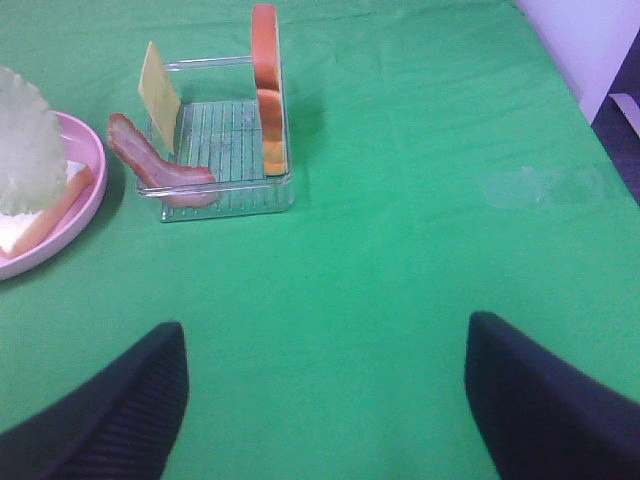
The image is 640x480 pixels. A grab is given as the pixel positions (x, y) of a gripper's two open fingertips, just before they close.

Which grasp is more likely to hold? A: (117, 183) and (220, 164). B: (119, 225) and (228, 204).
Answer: A

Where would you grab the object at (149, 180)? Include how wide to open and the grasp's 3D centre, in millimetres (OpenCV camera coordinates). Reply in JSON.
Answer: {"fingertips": [[170, 225], [217, 168]], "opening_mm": 77, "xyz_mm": [-116, -24, 464]}

